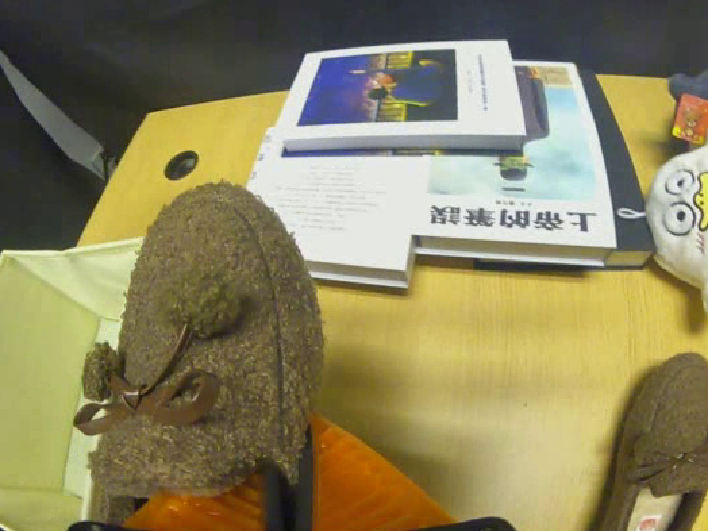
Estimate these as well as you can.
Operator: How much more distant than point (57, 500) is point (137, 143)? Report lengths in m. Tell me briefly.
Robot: Estimated 0.336 meters.
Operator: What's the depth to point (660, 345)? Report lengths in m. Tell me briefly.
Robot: The camera is 0.323 meters from point (660, 345).
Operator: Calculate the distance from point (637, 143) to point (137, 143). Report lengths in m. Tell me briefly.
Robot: Roughly 0.737 meters.
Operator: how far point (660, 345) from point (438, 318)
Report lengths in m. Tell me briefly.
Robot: About 0.215 meters.
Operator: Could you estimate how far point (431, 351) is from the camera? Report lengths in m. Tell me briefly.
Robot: Somewhere near 0.377 meters.
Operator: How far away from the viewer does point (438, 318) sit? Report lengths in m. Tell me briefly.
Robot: Roughly 0.392 meters.
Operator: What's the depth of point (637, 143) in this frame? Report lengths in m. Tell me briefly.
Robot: The depth is 0.429 meters.
